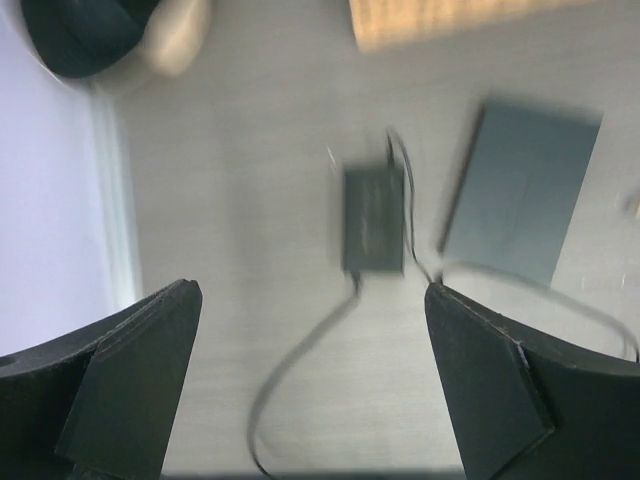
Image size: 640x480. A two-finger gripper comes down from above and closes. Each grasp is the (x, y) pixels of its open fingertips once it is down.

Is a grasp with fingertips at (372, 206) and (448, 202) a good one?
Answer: No

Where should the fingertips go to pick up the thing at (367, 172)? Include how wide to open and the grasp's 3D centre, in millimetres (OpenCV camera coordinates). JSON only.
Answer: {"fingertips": [[334, 220], [413, 220]], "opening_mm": 78, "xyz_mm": [52, -21, 391]}

